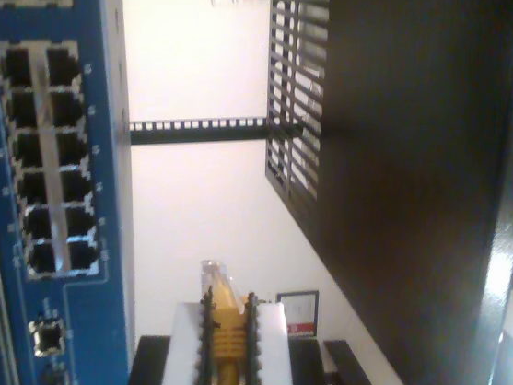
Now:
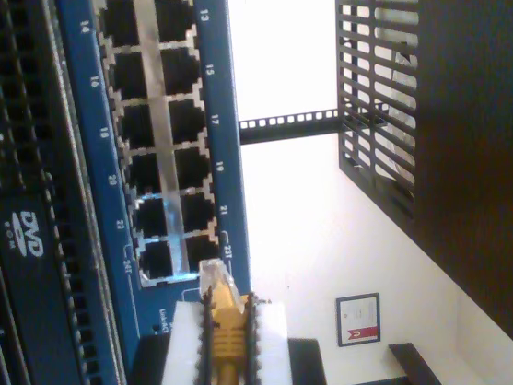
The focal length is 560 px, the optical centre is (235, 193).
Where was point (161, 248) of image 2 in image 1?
[47, 248]
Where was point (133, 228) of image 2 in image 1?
[22, 231]
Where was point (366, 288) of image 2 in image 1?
[304, 285]
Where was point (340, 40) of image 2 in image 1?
[271, 58]
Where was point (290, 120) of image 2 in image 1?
[232, 122]
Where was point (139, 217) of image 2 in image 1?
[28, 223]
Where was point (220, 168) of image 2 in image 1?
[99, 187]
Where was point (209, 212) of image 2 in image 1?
[89, 222]
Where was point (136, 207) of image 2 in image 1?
[26, 214]
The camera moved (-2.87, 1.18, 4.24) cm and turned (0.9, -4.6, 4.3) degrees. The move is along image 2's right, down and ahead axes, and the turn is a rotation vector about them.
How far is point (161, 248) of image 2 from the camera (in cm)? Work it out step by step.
In image 1: (47, 248)
Lens distortion: small
Without the rotation = (47, 248) rotated by (-0.9, 4.6, -4.3) degrees = (100, 268)
Shift in x = 100 - 161 = -61 px
Pixels from centre = 100 - 235 = -135 px
Depth = (focal length · move right - pixels from centre · move ahead) / shift = (560 · (-2.87) - (-135) · 4.24) / (-61) = (-1607.2 - (-572.4)) / (-61) = -1034.8 / (-61) = 17.0 cm
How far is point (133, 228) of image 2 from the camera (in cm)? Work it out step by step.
In image 1: (22, 231)
Lens distortion: small
Without the rotation = (22, 231) rotated by (-0.9, 4.6, -4.3) degrees = (75, 253)
Shift in x = 75 - 133 = -58 px
Pixels from centre = 75 - 235 = -160 px
Depth = (focal length · move right - pixels from centre · move ahead) / shift = (560 · (-2.87) - (-160) · 4.24) / (-58) = (-1607.2 - (-678.4)) / (-58) = -928.8 / (-58) = 16.0 cm
